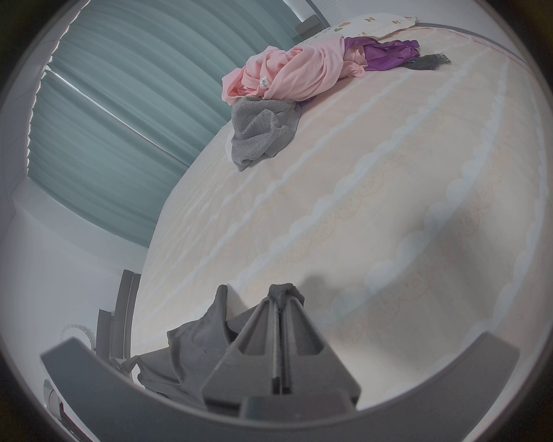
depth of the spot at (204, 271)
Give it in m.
around 0.217 meters
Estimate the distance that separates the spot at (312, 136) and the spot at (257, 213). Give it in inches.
around 5.4 inches
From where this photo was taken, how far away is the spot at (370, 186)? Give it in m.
around 0.114 meters
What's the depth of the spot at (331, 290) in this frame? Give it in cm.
around 10.0 centimeters
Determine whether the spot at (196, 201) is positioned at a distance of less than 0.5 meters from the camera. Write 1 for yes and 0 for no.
1
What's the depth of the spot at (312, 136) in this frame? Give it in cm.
around 19.6 centimeters
